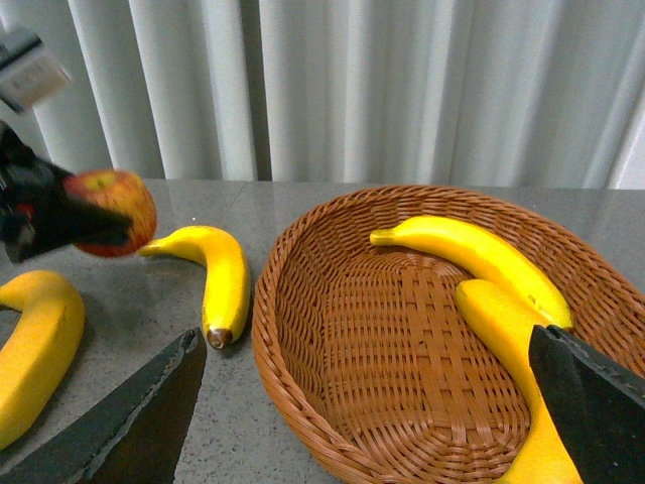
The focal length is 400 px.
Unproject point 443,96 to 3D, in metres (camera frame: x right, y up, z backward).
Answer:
(0.171, 0.214, -0.567)

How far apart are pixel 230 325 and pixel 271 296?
0.172 ft

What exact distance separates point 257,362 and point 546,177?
596mm

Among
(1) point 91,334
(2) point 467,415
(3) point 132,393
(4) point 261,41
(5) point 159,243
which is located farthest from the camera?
(4) point 261,41

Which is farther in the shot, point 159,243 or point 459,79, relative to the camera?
point 459,79

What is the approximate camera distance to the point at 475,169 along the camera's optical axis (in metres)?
0.646

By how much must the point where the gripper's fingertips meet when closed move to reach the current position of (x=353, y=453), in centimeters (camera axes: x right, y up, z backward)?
(0.5, -6.6, -7.1)

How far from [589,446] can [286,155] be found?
58.3 cm

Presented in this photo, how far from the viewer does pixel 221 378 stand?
11.42 inches

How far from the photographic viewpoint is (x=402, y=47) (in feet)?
1.833

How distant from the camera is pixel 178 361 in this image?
0.083 metres

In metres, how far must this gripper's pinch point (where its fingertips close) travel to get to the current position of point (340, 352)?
0.204

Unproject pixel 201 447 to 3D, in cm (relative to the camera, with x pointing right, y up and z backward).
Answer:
(-7.5, -12.3, -24.5)

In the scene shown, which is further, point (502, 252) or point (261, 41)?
point (261, 41)

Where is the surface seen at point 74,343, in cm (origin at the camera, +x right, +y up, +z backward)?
(-19.0, -7.3, -30.2)

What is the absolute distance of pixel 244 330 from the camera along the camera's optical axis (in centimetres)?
33.2

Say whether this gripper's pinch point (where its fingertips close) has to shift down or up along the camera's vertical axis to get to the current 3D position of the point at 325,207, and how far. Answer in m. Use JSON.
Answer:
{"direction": "up", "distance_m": 0.061}

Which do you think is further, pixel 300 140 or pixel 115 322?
pixel 300 140

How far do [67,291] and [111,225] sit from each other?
0.239 feet

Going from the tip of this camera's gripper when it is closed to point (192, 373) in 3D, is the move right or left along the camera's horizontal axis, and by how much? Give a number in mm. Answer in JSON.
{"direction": "left", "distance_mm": 38}

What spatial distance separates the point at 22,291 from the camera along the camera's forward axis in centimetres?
32.3

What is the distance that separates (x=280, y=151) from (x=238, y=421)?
1.463 ft

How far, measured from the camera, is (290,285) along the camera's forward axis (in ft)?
1.014

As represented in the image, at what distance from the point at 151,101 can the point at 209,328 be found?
437mm

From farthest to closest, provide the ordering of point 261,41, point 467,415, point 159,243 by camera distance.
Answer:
1. point 261,41
2. point 159,243
3. point 467,415

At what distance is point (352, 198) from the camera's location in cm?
40.6

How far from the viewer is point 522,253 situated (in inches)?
14.64
